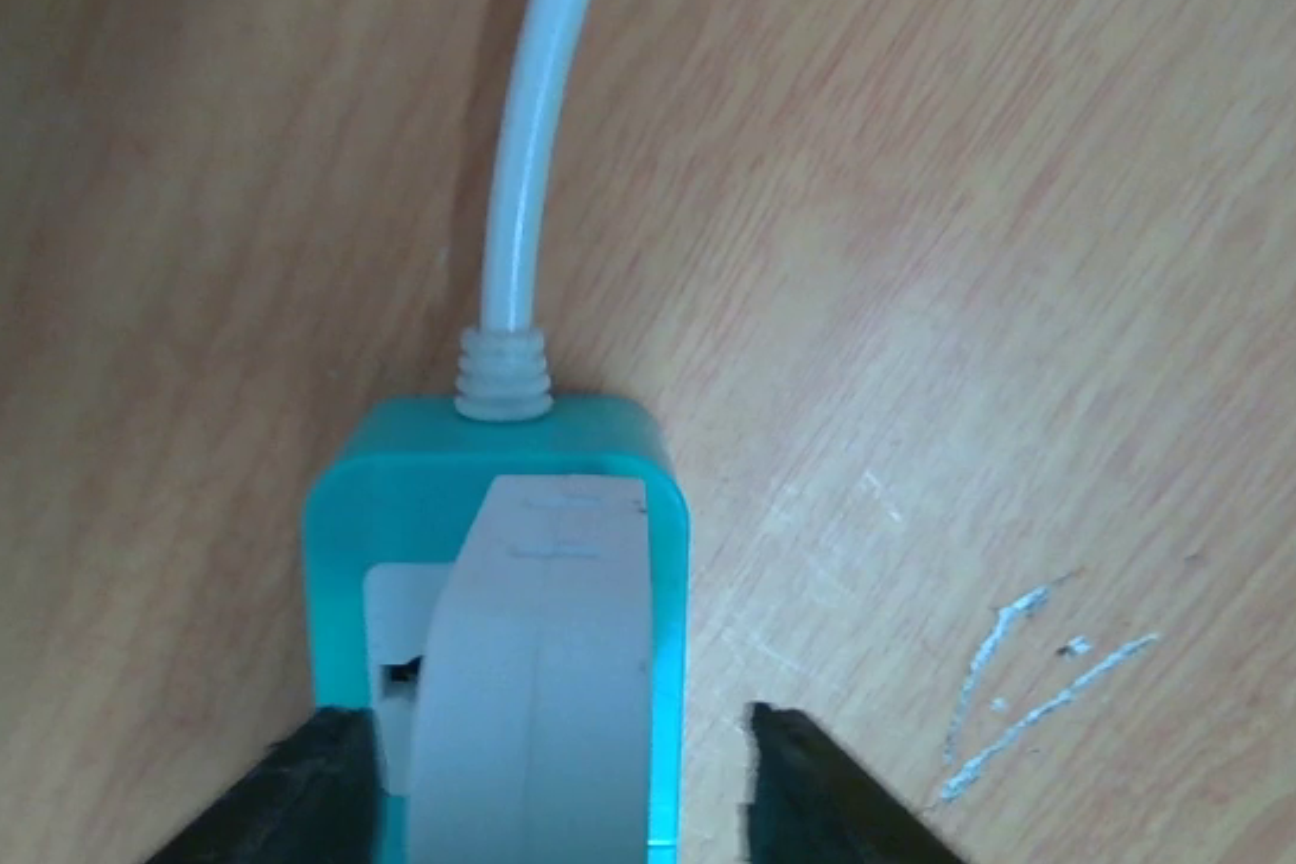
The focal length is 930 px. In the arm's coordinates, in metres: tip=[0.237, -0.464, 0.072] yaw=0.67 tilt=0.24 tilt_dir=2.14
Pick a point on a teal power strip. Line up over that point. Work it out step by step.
Teal power strip: pixel (411, 478)
Where the gripper would land: (561, 758)
Error right in the image ≈ -0.018 m
Error up in the image ≈ 0.023 m
Image right, in the arm's axes = (cos(yaw), sin(yaw)) = (cos(0.67), sin(0.67)) = (0.784, 0.621)
Image up, in the arm's axes = (-sin(yaw), cos(yaw)) = (-0.621, 0.784)
Move = error right × image right + error up × image up = -0.018 × (0.784, 0.621) + 0.023 × (-0.621, 0.784) = (-0.028, 0.007) m
Goal = tip + move = (0.237, -0.464) + (-0.028, 0.007) = (0.209, -0.457) m
Length of the move = √((-0.028)² + 0.007²) = 0.029 m
Lined up before moving (within 0.02 m)? 0.029 ≥ 0.02, so no
